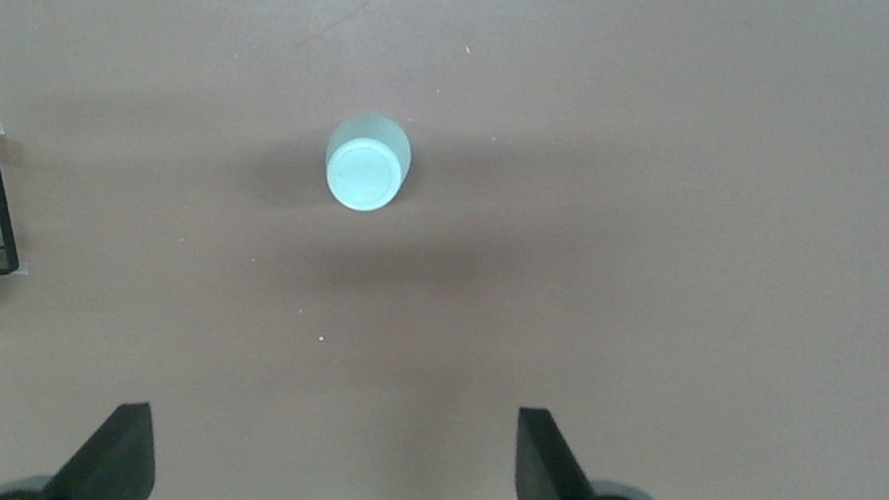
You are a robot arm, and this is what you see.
Operator: Tool frame: the light blue cup located at <369, 146>'s up/down offset from the tool axis in centimeters? Just the number. Positive means down.
Robot: -6.3
Operator: Need the left-right offset of the light blue cup located at <369, 146> wrt the fingertips. Give it in centimeters. Just the number. Positive means right.
Robot: +0.4
Operator: How far forward must the end effector still travel before its fingertips come level with the light blue cup located at <369, 146> in centimeters? Just the number.
Robot: 30.4
